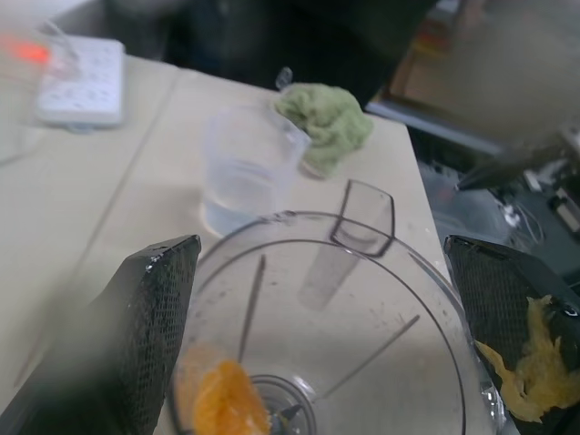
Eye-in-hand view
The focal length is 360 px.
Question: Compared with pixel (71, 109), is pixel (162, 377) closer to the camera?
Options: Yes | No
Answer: Yes

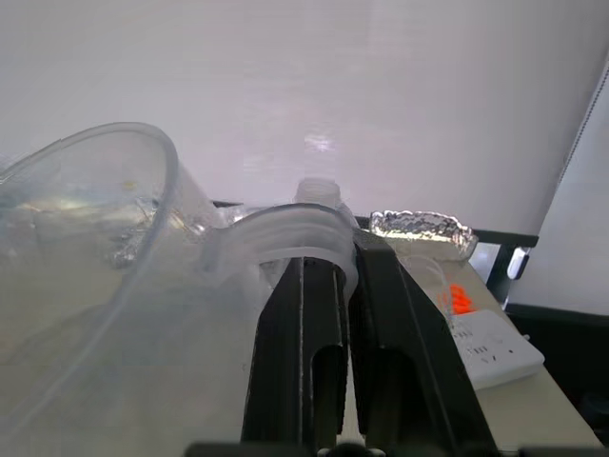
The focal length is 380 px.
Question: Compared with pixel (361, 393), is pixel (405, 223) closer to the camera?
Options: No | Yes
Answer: No

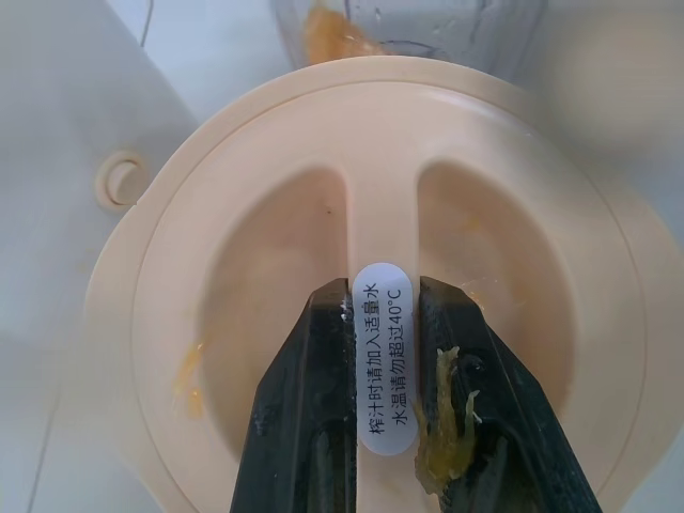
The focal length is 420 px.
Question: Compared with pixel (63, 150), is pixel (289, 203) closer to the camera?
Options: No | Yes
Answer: Yes

